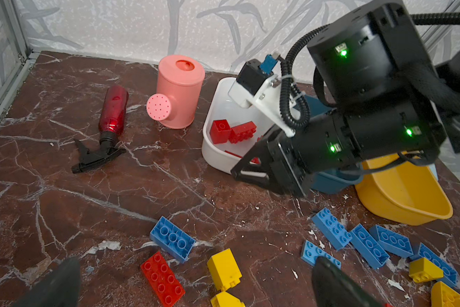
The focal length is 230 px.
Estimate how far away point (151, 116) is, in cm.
39.3
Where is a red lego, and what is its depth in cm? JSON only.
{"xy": [163, 281], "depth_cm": 31.8}
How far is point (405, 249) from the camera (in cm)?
43.8
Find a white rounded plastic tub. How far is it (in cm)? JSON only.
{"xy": [223, 109], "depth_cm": 59.4}
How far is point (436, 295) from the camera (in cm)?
39.1
